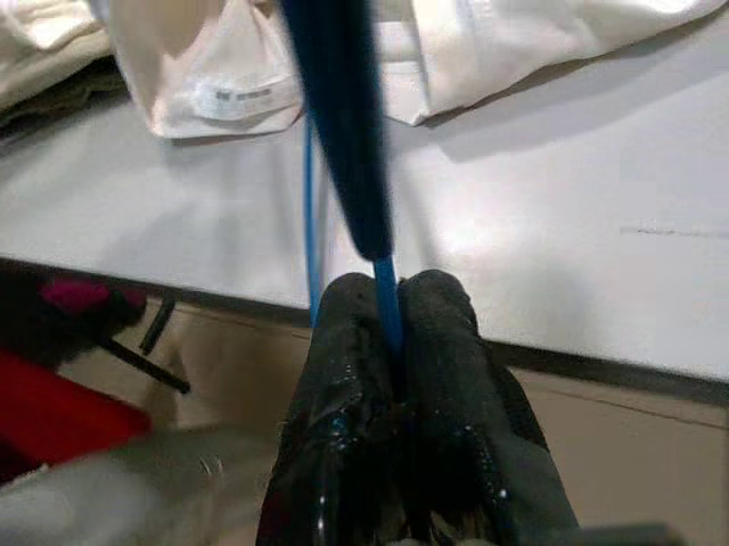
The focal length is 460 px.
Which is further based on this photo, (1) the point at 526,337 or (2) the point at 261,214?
(2) the point at 261,214

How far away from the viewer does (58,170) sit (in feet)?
0.876

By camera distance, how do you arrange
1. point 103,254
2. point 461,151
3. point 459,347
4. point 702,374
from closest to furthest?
point 459,347 → point 702,374 → point 461,151 → point 103,254

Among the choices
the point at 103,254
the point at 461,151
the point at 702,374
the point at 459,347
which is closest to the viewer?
the point at 459,347

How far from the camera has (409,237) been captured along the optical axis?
5.80 inches

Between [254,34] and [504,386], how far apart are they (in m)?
0.213

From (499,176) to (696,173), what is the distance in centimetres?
5.5

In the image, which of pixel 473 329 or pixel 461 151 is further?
pixel 461 151

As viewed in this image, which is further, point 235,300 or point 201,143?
point 201,143

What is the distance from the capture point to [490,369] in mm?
64

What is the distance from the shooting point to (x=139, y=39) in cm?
22.1

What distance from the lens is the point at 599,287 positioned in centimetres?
12.1

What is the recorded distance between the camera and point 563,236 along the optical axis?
0.132 metres

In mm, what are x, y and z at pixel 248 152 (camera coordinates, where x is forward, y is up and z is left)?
(216, 54, 55)

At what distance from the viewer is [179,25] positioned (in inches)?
8.94

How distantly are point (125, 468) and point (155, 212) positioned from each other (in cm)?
23.3

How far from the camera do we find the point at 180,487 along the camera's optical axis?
0.362m

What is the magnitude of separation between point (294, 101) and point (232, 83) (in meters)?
0.031

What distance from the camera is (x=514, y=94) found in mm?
166

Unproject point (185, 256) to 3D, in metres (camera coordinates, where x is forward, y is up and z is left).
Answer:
(0.190, 0.005, 0.075)

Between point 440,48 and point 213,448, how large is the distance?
395 millimetres

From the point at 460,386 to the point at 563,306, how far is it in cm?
7.1

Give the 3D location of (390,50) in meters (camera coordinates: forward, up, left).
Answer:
(0.189, 0.090, -0.010)
